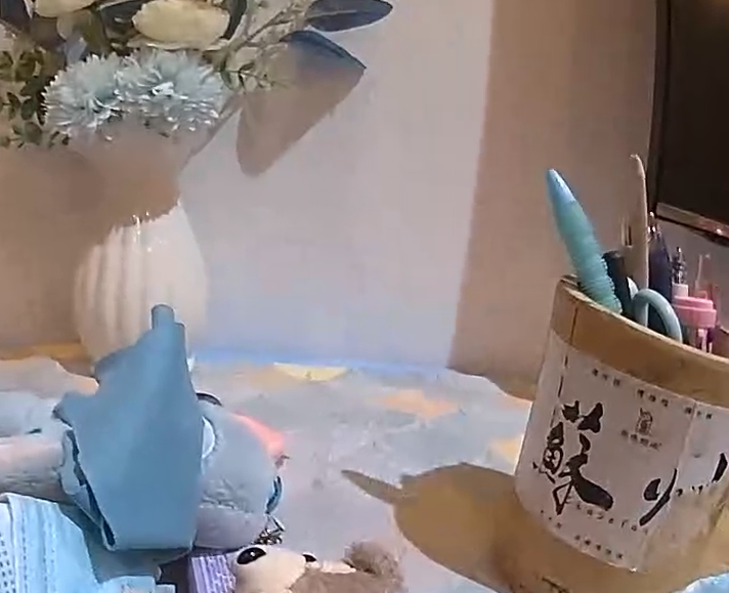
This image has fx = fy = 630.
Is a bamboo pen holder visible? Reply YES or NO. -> YES
